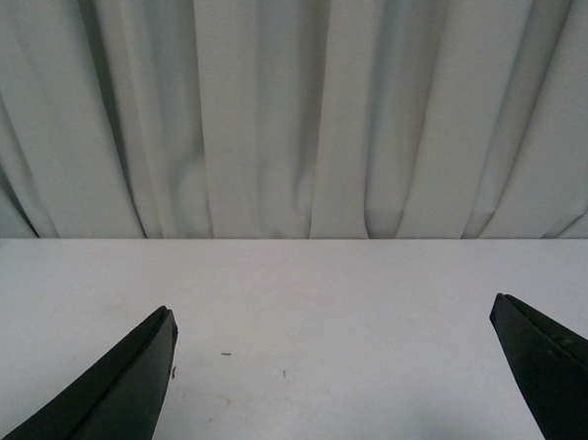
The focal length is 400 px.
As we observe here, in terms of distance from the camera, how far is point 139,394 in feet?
0.271

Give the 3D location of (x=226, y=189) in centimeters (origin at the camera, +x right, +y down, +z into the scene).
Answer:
(-8.5, -3.8, 49.5)

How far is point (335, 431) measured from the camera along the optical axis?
12.98 inches

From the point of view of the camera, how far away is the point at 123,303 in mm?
469

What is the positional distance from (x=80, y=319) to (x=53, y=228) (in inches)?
6.98

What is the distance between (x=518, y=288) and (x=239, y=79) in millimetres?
416

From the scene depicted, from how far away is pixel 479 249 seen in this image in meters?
0.566

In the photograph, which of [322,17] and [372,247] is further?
[372,247]

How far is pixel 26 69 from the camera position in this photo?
410mm

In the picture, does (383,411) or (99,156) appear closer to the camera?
(383,411)

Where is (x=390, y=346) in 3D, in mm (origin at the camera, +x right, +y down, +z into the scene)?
(100, 131, 411)

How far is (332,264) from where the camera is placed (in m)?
0.539

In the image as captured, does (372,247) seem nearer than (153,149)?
No

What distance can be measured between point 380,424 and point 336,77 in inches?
13.05

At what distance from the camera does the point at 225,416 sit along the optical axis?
13.42 inches

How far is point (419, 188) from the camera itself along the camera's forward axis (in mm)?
497

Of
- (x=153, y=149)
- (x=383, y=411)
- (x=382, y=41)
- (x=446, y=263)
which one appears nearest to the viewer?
(x=383, y=411)

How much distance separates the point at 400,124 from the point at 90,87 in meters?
0.352

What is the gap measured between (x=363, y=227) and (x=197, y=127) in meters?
0.248

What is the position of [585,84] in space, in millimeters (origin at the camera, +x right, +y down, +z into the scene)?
(301, -140, 411)

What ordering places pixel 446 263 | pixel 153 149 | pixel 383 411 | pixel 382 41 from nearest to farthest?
pixel 383 411
pixel 382 41
pixel 153 149
pixel 446 263

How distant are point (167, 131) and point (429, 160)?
313mm

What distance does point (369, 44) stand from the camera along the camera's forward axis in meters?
0.390
